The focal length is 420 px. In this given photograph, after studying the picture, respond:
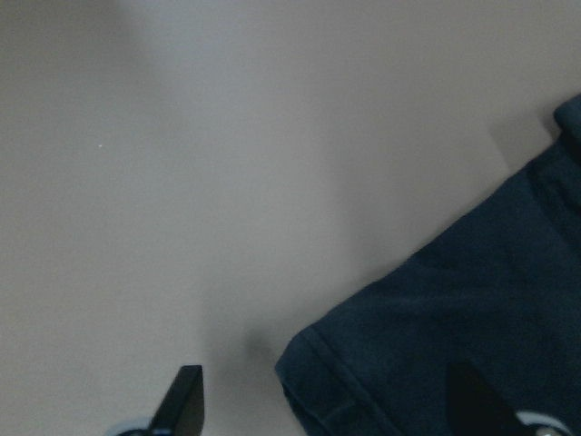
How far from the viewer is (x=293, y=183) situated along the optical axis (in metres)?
0.218

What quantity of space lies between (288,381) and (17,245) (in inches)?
5.65

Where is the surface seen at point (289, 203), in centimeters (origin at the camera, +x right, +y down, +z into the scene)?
(-0.1, -0.8, 21.5)

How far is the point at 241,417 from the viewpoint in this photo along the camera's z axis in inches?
7.46

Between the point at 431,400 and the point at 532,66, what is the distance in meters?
0.197

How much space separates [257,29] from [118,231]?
13.8 centimetres

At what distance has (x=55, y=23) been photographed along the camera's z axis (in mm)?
240

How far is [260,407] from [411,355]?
73mm

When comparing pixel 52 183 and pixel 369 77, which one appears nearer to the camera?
pixel 52 183

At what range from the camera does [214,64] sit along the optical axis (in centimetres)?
23.7

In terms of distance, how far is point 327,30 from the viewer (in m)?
0.246

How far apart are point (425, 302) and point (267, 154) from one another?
10.8cm

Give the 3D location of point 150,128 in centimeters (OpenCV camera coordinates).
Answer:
(-7.4, -4.9, 22.4)

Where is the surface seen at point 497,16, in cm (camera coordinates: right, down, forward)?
(12.4, -12.2, 25.3)

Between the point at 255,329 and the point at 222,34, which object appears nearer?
the point at 255,329

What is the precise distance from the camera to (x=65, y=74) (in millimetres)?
231

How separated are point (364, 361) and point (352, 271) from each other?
4.2 cm

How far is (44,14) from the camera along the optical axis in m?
0.240

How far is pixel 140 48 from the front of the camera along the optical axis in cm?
23.9

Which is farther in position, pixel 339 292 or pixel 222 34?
pixel 222 34

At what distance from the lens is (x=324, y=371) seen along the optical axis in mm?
190
